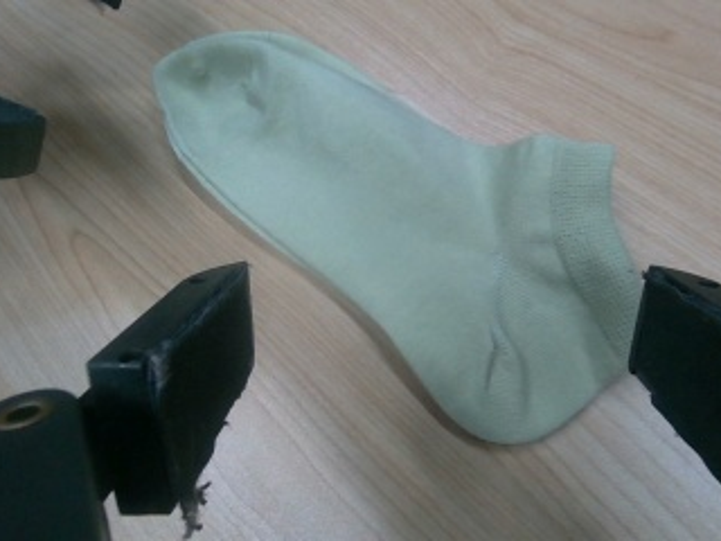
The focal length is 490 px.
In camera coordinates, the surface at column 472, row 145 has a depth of 7.1 in.
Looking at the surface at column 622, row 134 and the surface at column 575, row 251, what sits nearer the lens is the surface at column 575, row 251.
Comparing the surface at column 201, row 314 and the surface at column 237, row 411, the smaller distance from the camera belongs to the surface at column 201, row 314.
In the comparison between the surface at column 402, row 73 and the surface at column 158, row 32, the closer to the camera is the surface at column 402, row 73.
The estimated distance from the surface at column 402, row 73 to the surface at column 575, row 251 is 4.3 in.
